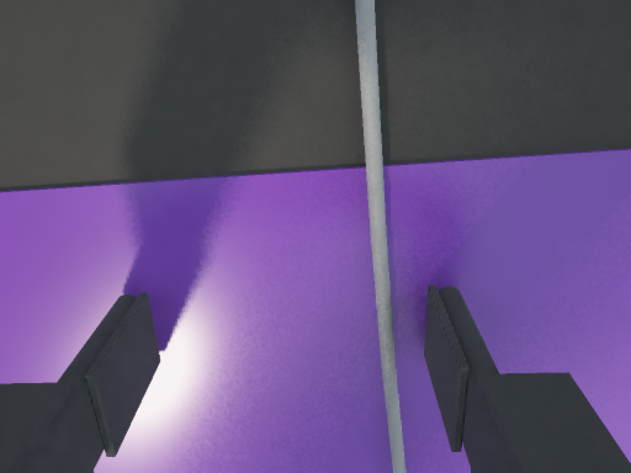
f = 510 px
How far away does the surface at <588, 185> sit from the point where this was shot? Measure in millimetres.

122 millimetres

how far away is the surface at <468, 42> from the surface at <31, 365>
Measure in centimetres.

14.5 centimetres

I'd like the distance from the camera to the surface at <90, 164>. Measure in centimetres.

12.4 centimetres

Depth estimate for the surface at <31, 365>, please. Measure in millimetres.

149 millimetres

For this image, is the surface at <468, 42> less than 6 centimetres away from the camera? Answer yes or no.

no

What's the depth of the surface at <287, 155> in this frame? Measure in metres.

0.122 metres

